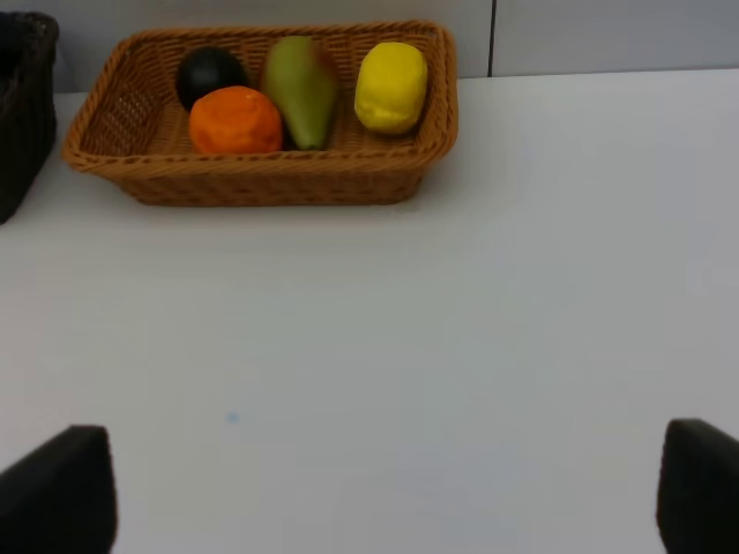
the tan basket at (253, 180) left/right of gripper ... Left.
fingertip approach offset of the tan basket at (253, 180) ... 41.0cm.
